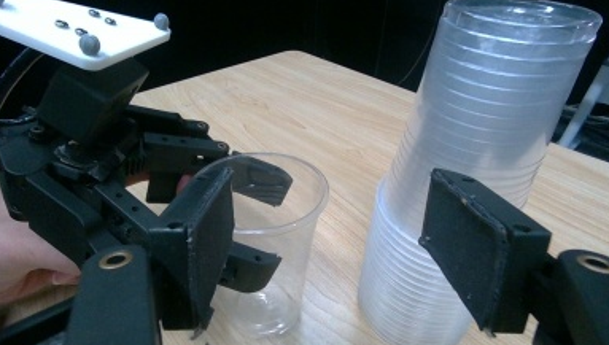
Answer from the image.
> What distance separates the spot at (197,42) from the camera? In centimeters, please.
112.0 centimeters.
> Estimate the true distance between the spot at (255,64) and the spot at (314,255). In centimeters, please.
42.1 centimeters.
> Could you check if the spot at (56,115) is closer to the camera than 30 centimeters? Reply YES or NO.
YES.
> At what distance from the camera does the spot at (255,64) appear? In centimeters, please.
59.3 centimeters.
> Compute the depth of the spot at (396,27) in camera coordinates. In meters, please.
1.526 meters.
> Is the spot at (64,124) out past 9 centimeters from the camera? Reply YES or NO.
YES.
